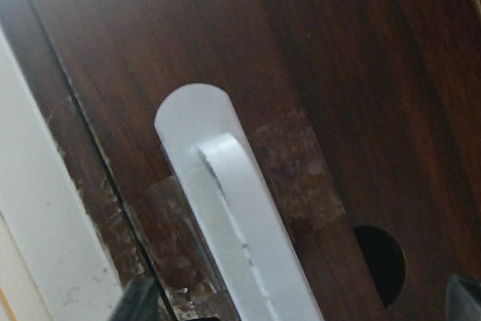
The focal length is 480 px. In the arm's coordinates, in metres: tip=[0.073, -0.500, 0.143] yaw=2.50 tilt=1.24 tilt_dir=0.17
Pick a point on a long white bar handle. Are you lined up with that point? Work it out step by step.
Long white bar handle: at (197, 125)
Spot straight below the gripper: (300, 276)
Error right in the picture ~ -0.064 m
Error up in the picture ~ 0.014 m
Picture right, in the arm's axes = (cos(yaw), sin(yaw)) = (cos(2.50), sin(2.50)) = (-0.801, 0.598)
Picture up, in the arm's axes = (-sin(yaw), cos(yaw)) = (-0.598, -0.801)
Move = error right * picture right + error up * picture up = -0.064 * (-0.801, 0.598) + 0.014 * (-0.598, -0.801) = (0.043, -0.049) m
Goal = tip + move = (0.073, -0.500) + (0.043, -0.049) = (0.116, -0.549) m
Length of the move = sqrt(0.043**2 + (-0.049)**2) = 0.065 m
Lined up (within 0.02 m)? 0.065 >= 0.02, so no
